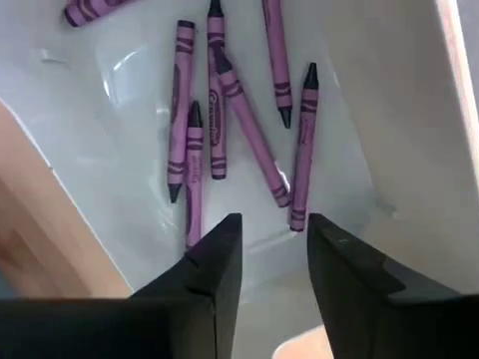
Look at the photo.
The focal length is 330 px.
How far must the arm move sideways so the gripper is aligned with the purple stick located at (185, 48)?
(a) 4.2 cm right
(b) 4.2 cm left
(b) 4.2 cm left
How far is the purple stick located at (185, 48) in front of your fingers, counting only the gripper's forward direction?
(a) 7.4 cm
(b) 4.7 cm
(a) 7.4 cm
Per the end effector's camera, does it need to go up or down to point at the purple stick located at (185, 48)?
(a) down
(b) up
(b) up
